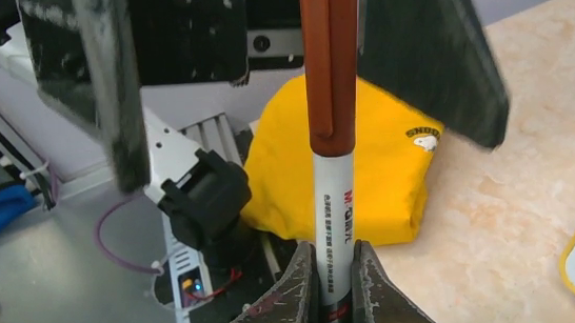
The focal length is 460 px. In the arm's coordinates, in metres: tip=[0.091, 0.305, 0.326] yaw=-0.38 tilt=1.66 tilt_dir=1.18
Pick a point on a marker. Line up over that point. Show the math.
Marker: at (332, 175)
Going straight down, the gripper lands: below the picture
Error right in the picture ≈ 0.007 m
Error up in the picture ≈ -0.012 m (measured parallel to the ground, though from here the point appears above the landing spot)
Picture right, in the arm's axes = (cos(yaw), sin(yaw)) = (cos(-0.38), sin(-0.38)) = (0.929, -0.371)
Picture up, in the arm's axes = (-sin(yaw), cos(yaw)) = (0.371, 0.929)
Move = error right * picture right + error up * picture up = 0.007 * (0.929, -0.371) + (-0.012) * (0.371, 0.929) = (0.002, -0.014) m
Target = tip + move = (0.091, 0.305) + (0.002, -0.014) = (0.093, 0.291) m
Distance to move = sqrt(0.002^2 + (-0.014)^2) = 0.014 m
Lined up before the move (within 0.02 m)? 0.014 < 0.02, so yes
